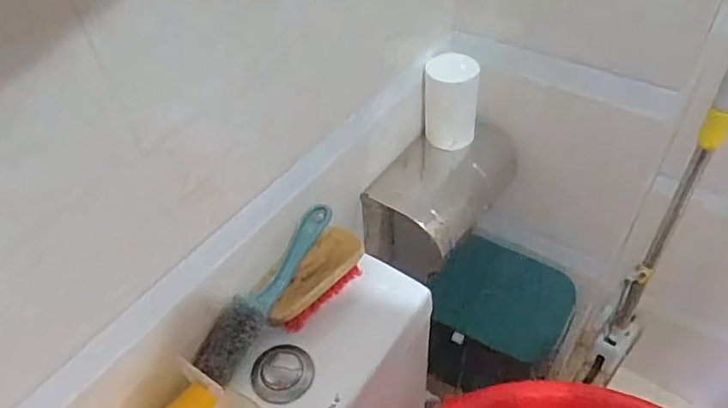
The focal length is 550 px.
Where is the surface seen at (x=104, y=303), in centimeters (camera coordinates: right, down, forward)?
(-21.6, 8.2, 45.7)

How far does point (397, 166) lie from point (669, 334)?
0.840 m

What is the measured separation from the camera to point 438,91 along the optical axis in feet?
2.172

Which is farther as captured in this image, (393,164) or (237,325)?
(393,164)

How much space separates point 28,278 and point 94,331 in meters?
0.068

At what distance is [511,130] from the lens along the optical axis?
0.749 metres

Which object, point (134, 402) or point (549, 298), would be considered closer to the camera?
point (134, 402)

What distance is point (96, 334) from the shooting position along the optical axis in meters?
0.456

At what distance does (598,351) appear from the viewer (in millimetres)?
1055

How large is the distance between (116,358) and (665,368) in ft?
3.945

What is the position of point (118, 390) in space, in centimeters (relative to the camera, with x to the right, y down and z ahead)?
(-21.4, 16.3, 48.2)

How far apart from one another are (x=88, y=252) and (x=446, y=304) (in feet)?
1.780

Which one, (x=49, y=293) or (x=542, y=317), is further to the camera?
(x=542, y=317)

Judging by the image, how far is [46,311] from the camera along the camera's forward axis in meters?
0.435

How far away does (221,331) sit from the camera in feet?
1.662

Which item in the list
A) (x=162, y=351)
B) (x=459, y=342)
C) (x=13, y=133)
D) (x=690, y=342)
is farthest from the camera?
(x=690, y=342)

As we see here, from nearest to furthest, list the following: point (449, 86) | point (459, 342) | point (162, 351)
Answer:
point (162, 351)
point (449, 86)
point (459, 342)

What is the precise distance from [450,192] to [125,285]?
406 mm

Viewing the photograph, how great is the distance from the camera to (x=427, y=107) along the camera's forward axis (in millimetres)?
678

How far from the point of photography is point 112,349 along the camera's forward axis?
463 millimetres

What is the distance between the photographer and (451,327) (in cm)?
83.8

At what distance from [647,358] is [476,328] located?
647 mm

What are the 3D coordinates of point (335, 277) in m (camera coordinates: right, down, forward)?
(-0.030, 0.076, 0.572)
